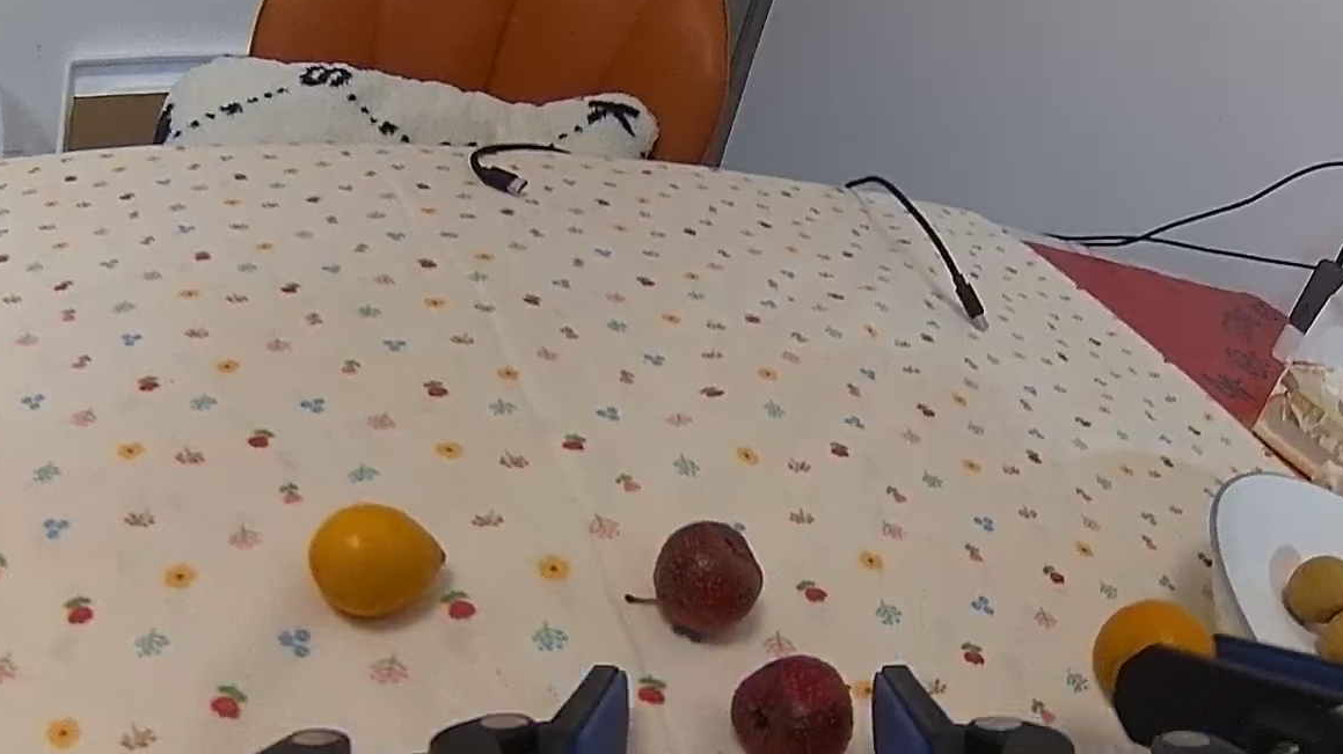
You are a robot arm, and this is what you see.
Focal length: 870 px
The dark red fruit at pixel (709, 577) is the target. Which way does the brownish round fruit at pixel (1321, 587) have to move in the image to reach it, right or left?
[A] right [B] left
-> [B]
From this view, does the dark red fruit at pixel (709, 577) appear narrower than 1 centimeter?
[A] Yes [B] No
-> [B]
